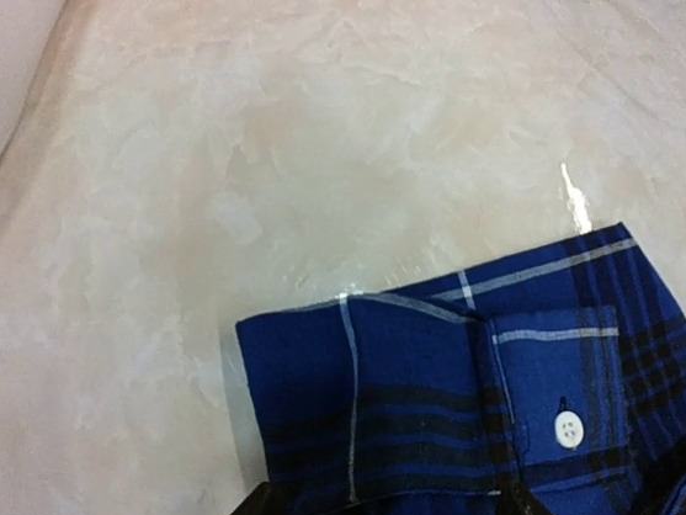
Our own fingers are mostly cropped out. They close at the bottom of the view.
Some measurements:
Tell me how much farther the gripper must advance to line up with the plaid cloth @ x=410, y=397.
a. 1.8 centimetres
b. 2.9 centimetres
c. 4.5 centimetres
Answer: b
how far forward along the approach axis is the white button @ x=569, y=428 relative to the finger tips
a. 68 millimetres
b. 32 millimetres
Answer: b
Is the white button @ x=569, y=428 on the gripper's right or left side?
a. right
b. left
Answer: a
